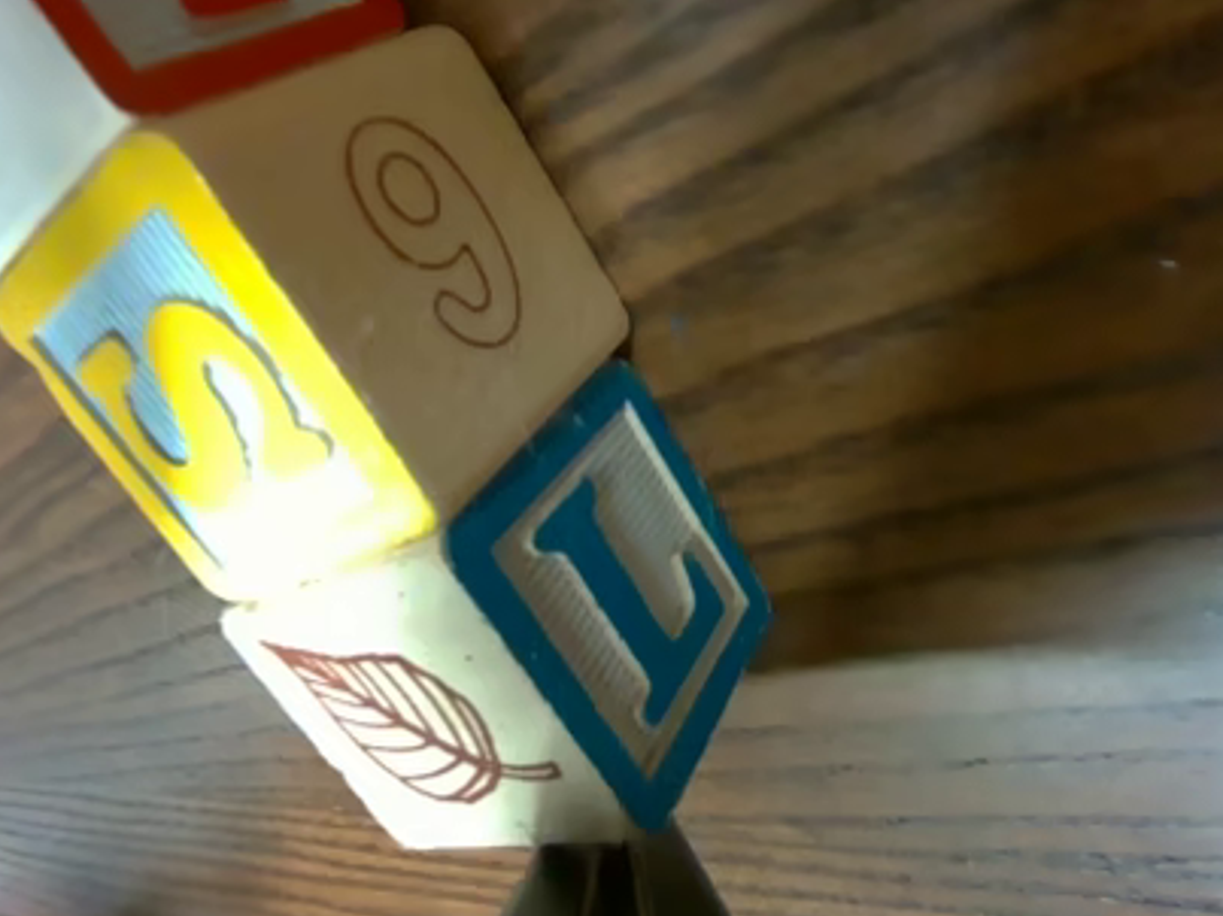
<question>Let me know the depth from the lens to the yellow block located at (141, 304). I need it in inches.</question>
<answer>About 2.5 inches</answer>
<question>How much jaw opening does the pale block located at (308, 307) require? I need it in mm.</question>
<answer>About 29 millimeters</answer>
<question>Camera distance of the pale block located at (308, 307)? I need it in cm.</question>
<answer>About 6.0 centimeters</answer>
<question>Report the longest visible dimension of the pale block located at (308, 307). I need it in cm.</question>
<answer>About 4.1 centimeters</answer>
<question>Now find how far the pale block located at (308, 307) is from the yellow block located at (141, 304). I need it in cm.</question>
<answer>About 1.3 centimeters</answer>
